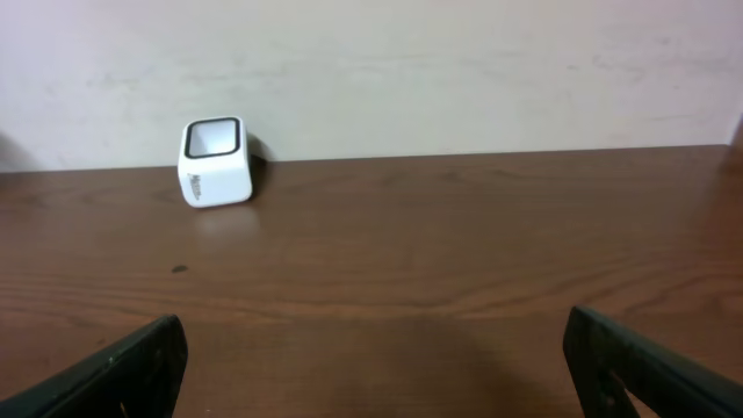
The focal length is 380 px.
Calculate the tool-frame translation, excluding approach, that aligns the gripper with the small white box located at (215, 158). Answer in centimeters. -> left 19.5 centimetres; down 6.9 centimetres
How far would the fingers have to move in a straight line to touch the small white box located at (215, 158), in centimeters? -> 43.5 centimetres
